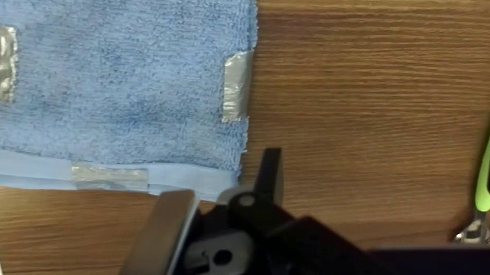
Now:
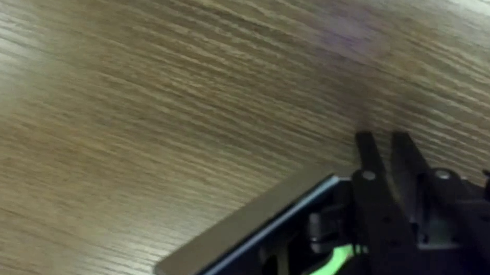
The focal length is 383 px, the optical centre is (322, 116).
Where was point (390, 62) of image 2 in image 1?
out of view
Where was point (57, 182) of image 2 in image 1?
[345, 144]
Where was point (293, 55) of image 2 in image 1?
[460, 19]
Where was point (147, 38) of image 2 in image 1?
[378, 41]
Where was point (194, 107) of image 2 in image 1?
[412, 70]
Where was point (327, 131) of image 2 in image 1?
out of view
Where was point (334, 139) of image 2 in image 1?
out of view
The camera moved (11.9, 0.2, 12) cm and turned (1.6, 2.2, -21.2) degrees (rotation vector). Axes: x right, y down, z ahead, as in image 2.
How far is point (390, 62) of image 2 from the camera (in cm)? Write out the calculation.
In image 1: out of view, so can't triangulate
Estimated depth ~ 16.5 cm
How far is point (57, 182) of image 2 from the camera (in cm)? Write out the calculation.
In image 1: (345, 144)
Lens distortion: small
Without the rotation = (345, 144) rotated by (-1.6, -2.2, 21.2) degrees = (317, 158)
Disparity in x = 317 - 57 = 260 px
Pixels from centre = 317 - 322 = -5 px
Depth = (focal length * move right - pixels from centre * move ahead) / disparity = (383 * 11.9 - (-5) * 12) / 260 = (4557.7 - (-60)) / 260 = 4617.7 / 260 = 17.8 cm
